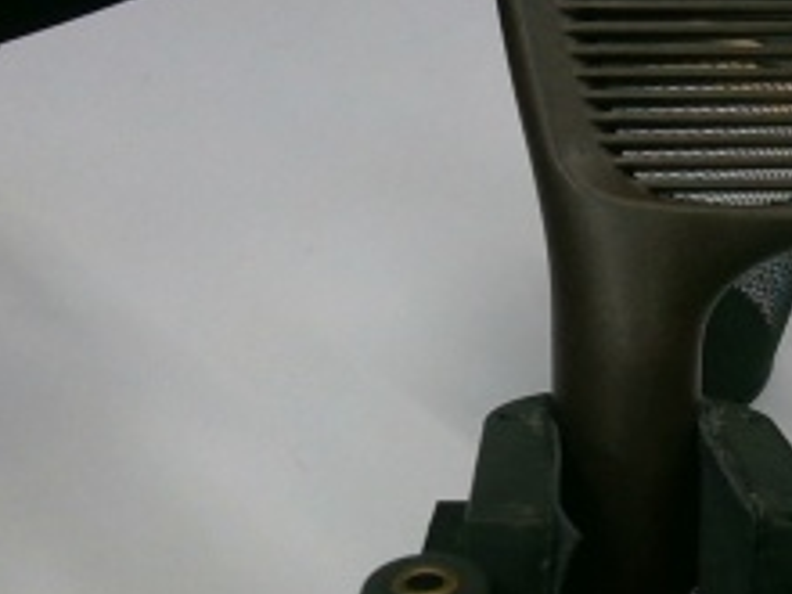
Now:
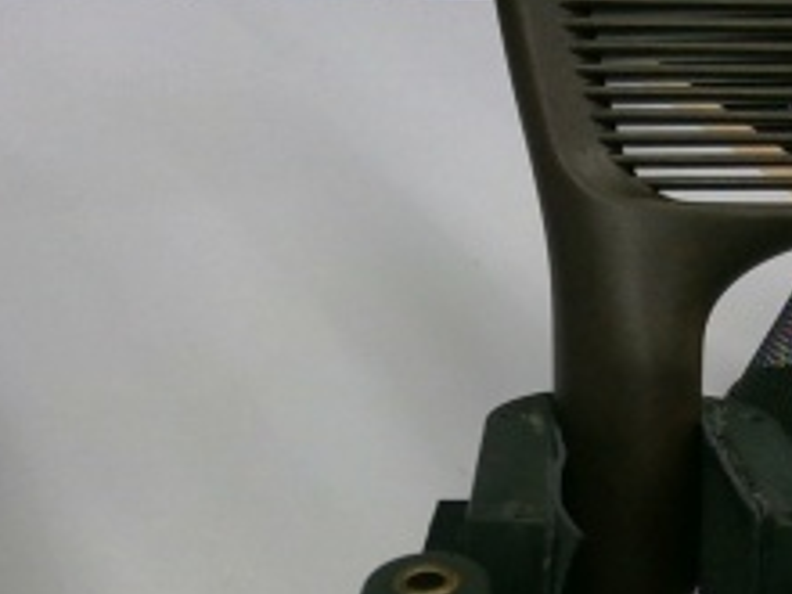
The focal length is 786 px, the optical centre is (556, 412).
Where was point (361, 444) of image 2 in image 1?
[205, 465]
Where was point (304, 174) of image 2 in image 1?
[135, 209]
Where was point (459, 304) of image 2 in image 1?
[291, 298]
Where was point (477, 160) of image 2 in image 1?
[305, 135]
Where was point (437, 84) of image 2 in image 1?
[262, 62]
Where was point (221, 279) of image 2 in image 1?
[66, 343]
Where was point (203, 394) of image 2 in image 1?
[60, 459]
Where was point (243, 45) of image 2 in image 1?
[65, 87]
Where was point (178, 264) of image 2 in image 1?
[26, 341]
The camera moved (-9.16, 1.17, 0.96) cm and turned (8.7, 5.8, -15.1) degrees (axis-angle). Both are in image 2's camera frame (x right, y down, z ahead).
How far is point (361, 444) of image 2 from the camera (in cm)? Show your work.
Same point in image 1: (205, 465)
Lens distortion: small
Corrected for the turn = (205, 465) rotated by (-8.7, -5.8, 15.1) degrees = (82, 480)
Parallax in x = 82 - 361 = -279 px
Pixels from centre = 82 - 556 = -474 px
Depth = (focal length * move right - pixels from centre * move ahead) / parallax = (786 * (-9.16) - (-474) * 0.96) / (-279) = (-7199.76 - (-455.04)) / (-279) = -6744.72 / (-279) = 24.2 cm
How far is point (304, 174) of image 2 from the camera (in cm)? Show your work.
Same point in image 1: (135, 209)
Lens distortion: small
Corrected for the turn = (135, 209) rotated by (-8.7, -5.8, 15.1) degrees = (101, 209)
Parallax in x = 101 - 304 = -203 px
Pixels from centre = 101 - 556 = -455 px
Depth = (focal length * move right - pixels from centre * move ahead) / parallax = (786 * (-9.16) - (-455) * 0.96) / (-203) = (-7199.76 - (-436.8)) / (-203) = -6762.96 / (-203) = 33.3 cm
